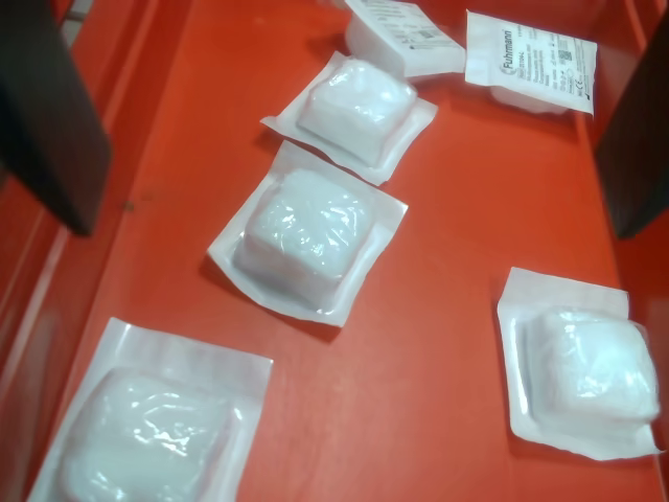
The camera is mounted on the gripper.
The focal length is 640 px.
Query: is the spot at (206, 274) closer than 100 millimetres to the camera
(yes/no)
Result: No.
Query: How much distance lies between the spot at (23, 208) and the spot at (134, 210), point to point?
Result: 97 millimetres.
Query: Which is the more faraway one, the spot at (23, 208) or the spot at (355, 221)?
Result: The spot at (355, 221).
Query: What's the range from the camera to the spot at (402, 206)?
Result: 322 millimetres.
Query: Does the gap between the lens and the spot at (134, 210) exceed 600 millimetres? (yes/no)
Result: No.
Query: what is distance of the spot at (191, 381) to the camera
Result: 254 millimetres.
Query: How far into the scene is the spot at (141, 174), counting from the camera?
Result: 313 millimetres.
